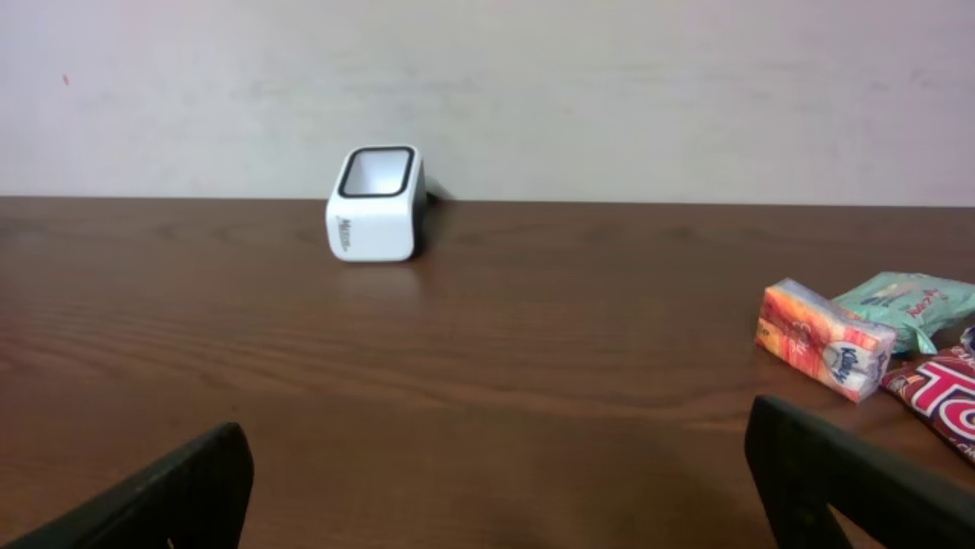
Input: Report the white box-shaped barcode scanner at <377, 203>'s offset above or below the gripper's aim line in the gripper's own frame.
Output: Down 6.2 centimeters
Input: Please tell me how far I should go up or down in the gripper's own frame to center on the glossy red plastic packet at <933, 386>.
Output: Down 11.2 centimeters
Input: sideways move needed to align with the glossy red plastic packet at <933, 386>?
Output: Right 26.7 centimeters
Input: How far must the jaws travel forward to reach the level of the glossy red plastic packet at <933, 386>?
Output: 16.8 centimeters
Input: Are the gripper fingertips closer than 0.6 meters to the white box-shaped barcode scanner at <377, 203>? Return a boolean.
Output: True
